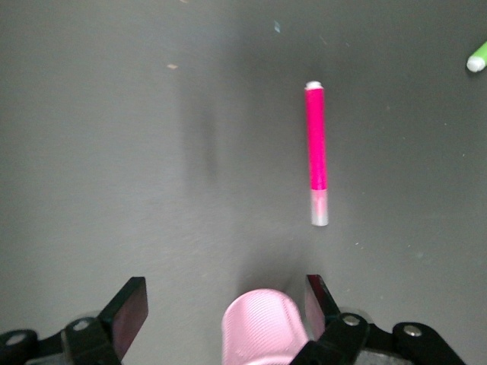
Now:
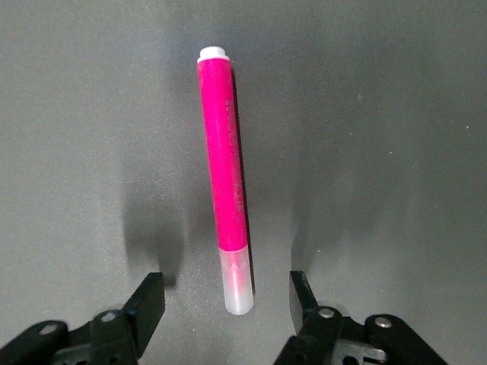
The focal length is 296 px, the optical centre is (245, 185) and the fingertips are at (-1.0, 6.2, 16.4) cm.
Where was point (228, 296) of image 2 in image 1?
[314, 216]
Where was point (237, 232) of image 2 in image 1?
[322, 179]
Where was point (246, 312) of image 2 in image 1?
[325, 224]
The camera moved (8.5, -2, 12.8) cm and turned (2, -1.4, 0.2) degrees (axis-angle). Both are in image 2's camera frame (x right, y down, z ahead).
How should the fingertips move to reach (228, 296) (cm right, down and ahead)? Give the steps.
Same point in image 1: (314, 216)
Lens distortion: small
With the camera's turn undone = (314, 216) rotated by (-2, 1.4, -0.2) degrees = (322, 226)
Shift in x = 322 - 228 = 94 px
Pixels from centre = 322 - 245 = 77 px
Depth = (focal length · move right - pixels from centre · move ahead) / shift = (296 · 8.5 - 77 · 12.8) / 94 = (2516 - 985.6) / 94 = 1530.4 / 94 = 16.3 cm
Right of the camera = (x - centre x) · depth / focal length = (228 - 245) · 16.3 / 296 = -0.9 cm
Down from the camera = (y - centre y) · depth / focal length = (296 - 185) · 16.3 / 296 = 6.1 cm
Offset = (right, down, depth) - fingertips = (-0.9, 6.1, 16.3) - (-1.0, 6.2, 16.4) = (0.1, -0.1, -0.1) cm
If I closed now, would that point be between the fingertips? yes
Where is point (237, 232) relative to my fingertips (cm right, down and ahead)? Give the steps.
Same point in image 1: (322, 179)
Lens distortion: small
With the camera's turn undone = (322, 179) rotated by (-2, 1.4, -0.2) degrees = (330, 189)
Shift in x = 330 - 237 = 93 px
Pixels from centre = 330 - 245 = 85 px
Depth = (focal length · move right - pixels from centre · move ahead) / shift = (296 · 8.5 - 85 · 12.8) / 93 = (2516 - 1088) / 93 = 1428 / 93 = 15.4 cm
Right of the camera = (x - centre x) · depth / focal length = (237 - 245) · 15.4 / 296 = -0.4 cm
Down from the camera = (y - centre y) · depth / focal length = (232 - 185) · 15.4 / 296 = 2.4 cm
Offset = (right, down, depth) - fingertips = (-0.4, 2.4, 15.4) - (-1.0, 6.2, 16.4) = (0.6, -3.8, -1.0) cm
If I closed now, would that point be between the fingertips? no
